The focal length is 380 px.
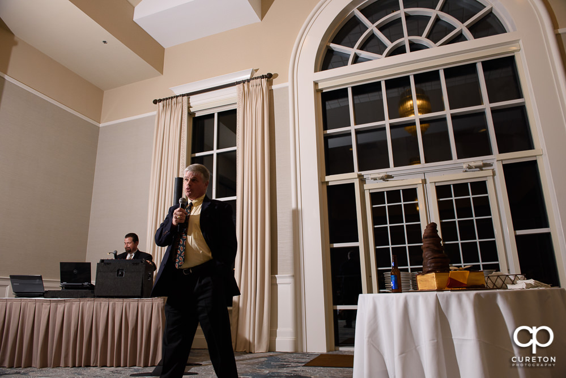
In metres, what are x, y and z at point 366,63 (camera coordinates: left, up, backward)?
(-1.09, 1.63, -4.93)

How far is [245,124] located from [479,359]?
433 cm

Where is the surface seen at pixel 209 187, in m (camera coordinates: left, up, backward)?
(1.12, 0.02, -5.76)

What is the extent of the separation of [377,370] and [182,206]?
54.4 inches

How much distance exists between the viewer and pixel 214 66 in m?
5.90

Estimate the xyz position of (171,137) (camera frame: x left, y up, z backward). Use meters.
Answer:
(1.69, 0.78, -5.78)

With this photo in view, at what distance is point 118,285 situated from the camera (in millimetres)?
3570

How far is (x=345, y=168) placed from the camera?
16.3 ft

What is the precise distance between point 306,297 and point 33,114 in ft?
15.3

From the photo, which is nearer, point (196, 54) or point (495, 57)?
point (495, 57)

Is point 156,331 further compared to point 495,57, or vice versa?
point 495,57

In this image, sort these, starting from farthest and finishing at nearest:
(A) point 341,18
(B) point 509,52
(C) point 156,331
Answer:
(A) point 341,18, (B) point 509,52, (C) point 156,331

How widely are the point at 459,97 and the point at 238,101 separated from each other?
2.92 m

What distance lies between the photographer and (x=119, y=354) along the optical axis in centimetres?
344

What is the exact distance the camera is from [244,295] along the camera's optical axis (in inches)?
184

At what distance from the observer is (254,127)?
5.25 meters

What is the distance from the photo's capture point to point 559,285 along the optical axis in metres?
3.79

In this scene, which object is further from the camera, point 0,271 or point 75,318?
point 0,271

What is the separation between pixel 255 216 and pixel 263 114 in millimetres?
1438

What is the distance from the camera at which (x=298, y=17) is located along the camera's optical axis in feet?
18.0

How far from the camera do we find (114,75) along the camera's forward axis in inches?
249

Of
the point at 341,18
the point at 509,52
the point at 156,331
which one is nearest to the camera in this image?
the point at 156,331

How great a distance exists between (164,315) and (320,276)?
6.11 feet
